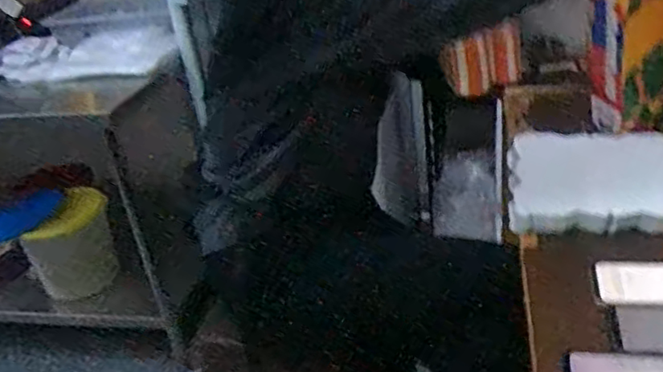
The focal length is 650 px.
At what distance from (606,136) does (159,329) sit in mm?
1231

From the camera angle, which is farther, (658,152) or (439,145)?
(439,145)

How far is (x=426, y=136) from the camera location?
71.54 inches

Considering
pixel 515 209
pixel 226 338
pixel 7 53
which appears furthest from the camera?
pixel 7 53

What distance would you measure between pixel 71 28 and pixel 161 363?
3.045 feet

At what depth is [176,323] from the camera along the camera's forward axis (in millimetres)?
1654

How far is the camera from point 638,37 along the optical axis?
94.2 cm

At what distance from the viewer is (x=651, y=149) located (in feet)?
3.12

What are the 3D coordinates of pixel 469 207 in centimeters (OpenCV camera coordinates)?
(38.9, 6.1, 179.9)

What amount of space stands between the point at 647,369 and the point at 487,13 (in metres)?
1.25

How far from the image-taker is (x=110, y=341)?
1.76 metres

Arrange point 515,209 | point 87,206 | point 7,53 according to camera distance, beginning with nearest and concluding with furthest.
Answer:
point 515,209
point 7,53
point 87,206

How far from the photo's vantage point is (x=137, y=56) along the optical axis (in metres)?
1.79

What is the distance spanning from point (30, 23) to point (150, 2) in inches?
13.15

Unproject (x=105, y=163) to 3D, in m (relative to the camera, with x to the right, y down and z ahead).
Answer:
(-0.642, -0.064, 1.887)

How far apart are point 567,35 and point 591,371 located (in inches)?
56.33

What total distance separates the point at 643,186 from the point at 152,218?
1.23 meters

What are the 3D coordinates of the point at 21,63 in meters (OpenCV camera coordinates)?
(-0.786, -0.310, 1.695)

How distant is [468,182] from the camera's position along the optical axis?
1783mm

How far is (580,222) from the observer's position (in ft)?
2.79

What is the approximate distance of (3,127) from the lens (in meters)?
1.53

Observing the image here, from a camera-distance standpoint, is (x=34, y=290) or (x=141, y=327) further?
(x=34, y=290)

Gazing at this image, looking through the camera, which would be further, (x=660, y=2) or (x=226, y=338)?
(x=226, y=338)
